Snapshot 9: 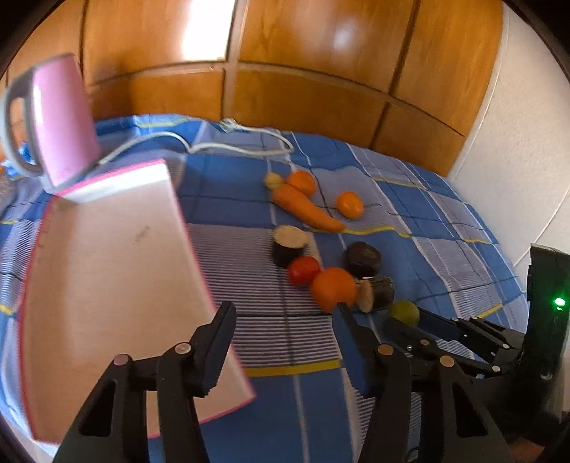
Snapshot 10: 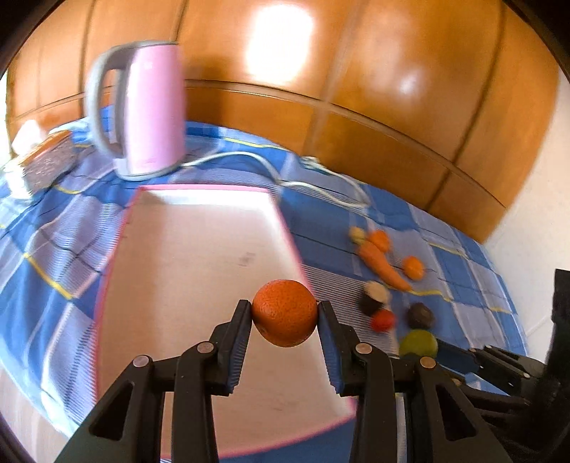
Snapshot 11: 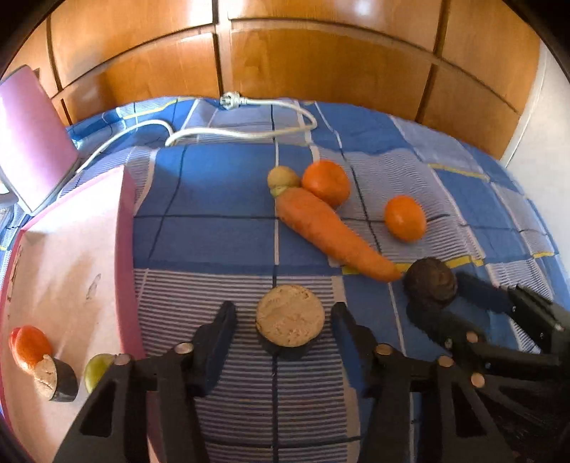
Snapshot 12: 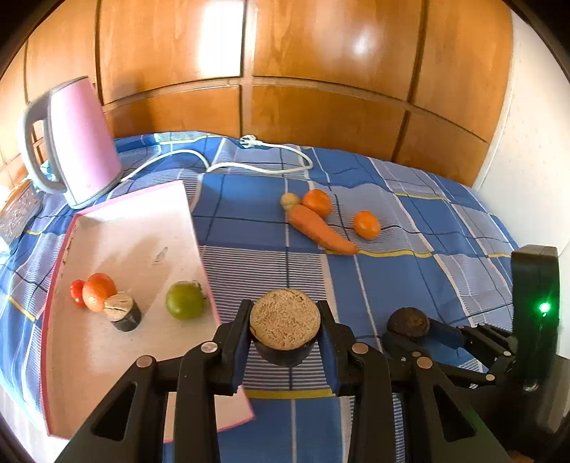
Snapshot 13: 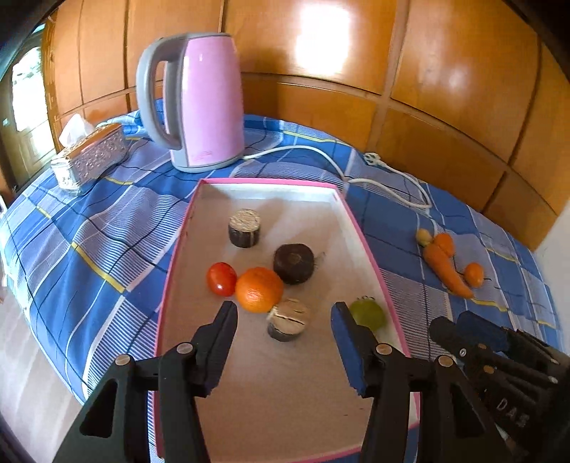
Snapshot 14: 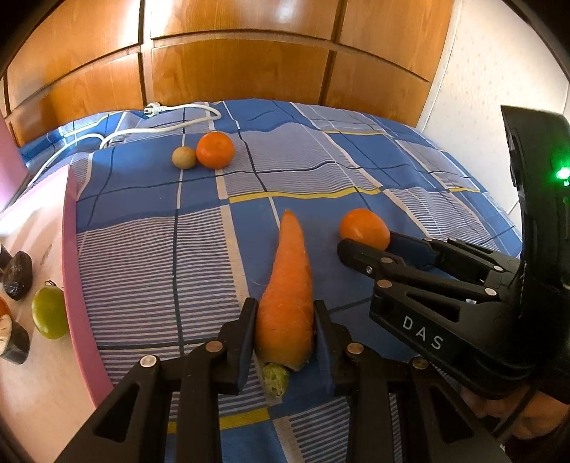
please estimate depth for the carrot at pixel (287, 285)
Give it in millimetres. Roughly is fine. 113
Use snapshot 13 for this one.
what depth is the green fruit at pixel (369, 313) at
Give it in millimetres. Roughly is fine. 164
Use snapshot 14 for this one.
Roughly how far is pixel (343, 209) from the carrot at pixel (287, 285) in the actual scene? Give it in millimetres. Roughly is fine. 105
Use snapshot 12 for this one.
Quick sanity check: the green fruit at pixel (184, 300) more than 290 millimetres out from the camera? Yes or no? no
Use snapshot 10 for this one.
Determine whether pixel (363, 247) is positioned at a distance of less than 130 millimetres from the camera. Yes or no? no
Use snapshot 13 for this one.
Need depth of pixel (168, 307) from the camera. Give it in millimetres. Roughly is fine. 153
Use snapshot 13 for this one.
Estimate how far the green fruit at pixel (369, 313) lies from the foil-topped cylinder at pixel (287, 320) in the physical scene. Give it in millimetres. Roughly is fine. 67
